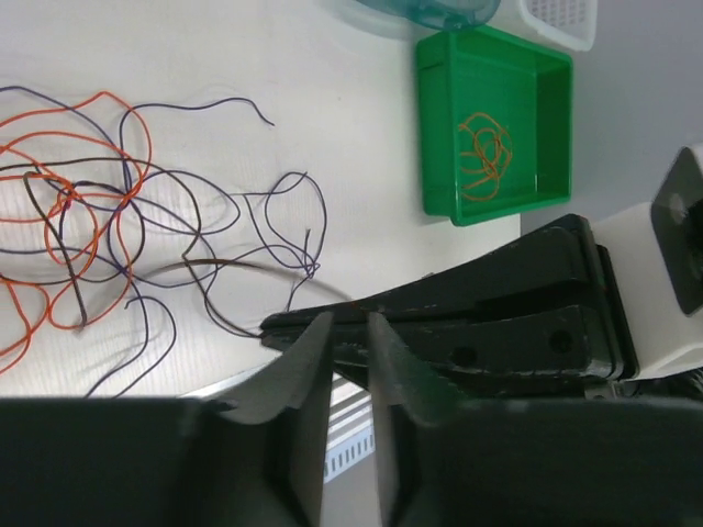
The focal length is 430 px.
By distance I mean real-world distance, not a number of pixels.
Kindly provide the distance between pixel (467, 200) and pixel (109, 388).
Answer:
20.2 inches
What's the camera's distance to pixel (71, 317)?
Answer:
12.1 inches
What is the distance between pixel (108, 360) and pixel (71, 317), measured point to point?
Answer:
1.7 inches
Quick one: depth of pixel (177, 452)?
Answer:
1.2 inches
